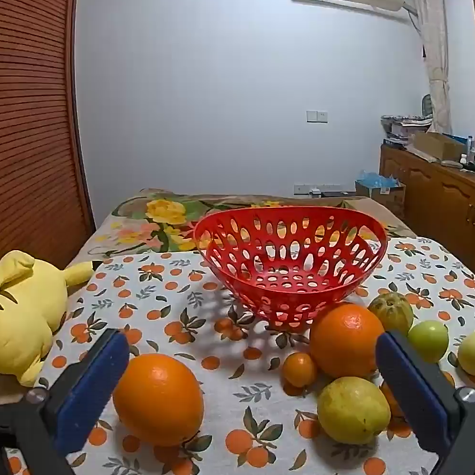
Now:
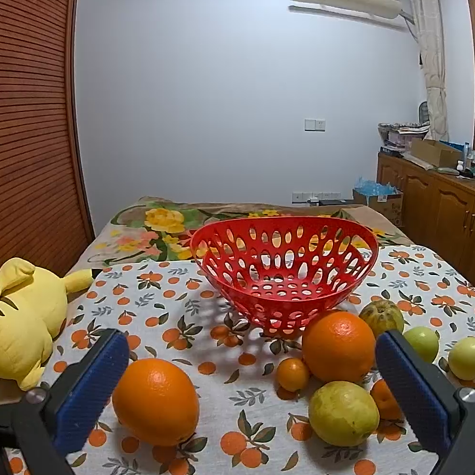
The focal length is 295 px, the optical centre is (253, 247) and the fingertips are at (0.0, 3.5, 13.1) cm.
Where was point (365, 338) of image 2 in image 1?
[375, 332]
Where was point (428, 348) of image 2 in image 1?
[438, 343]
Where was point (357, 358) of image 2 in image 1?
[366, 352]
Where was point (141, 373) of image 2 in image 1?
[143, 369]
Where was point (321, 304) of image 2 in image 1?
[329, 296]
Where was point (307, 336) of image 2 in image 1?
[315, 329]
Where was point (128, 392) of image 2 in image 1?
[130, 390]
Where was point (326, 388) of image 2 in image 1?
[336, 384]
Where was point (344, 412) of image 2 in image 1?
[354, 409]
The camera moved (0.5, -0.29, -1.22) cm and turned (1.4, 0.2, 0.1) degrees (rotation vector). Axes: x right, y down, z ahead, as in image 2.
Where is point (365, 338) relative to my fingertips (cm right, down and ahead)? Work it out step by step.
In image 1: (375, 332)
Lens distortion: too large to triangulate
Depth by eye ≈ 26.3 cm
Right of the camera ≈ 10.9 cm
Down from the camera ≈ 8.9 cm
Offset = (right, down, depth) - fingertips = (10.9, 8.9, 26.3) - (0.0, 3.5, 13.1) = (10.9, 5.4, 13.2) cm
Would closing now pinch that exact spot? no
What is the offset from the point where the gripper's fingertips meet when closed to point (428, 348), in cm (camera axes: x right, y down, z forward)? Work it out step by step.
In image 1: (438, 343)
Lens distortion: too large to triangulate
Depth by eye ≈ 26.9 cm
Right of the camera ≈ 19.3 cm
Down from the camera ≈ 11.2 cm
Offset = (right, down, depth) - fingertips = (19.3, 11.2, 26.9) - (0.0, 3.5, 13.1) = (19.3, 7.7, 13.8) cm
Would closing now pinch that exact spot? no
